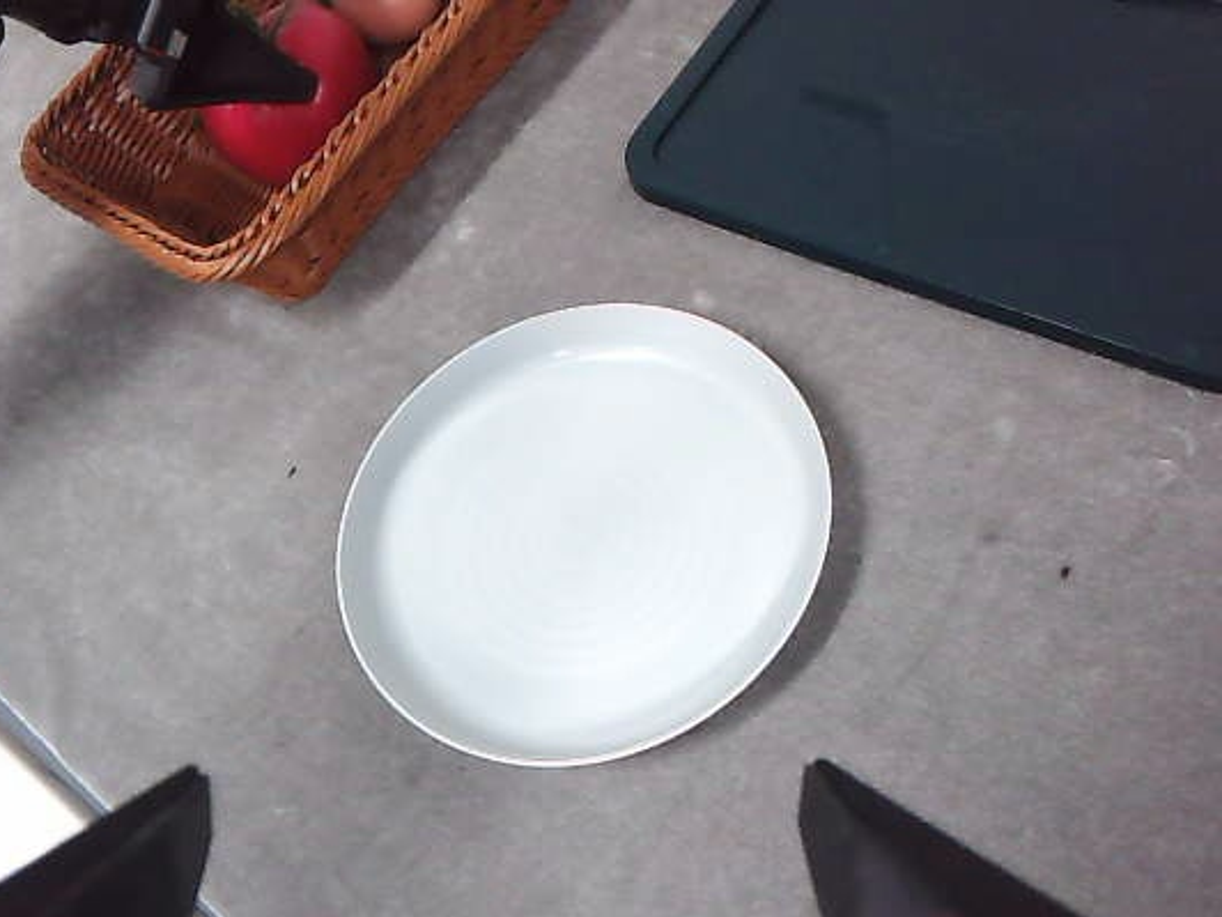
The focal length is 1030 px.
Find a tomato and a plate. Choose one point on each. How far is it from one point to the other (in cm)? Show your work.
Tomato: pixel (265, 139), depth ≈ 48.8 cm
Plate: pixel (586, 522), depth ≈ 39.2 cm
Difference in the image plane ≈ 23.2 cm
Depth difference = 48.8 - 39.2 = 9.6 cm
Straight-line distance = √(difference in the image plane² + depth difference²) = √(23.2² + 9.6²) = 25.1 cm
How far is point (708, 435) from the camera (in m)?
0.389
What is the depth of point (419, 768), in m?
0.377
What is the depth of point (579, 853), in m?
0.344
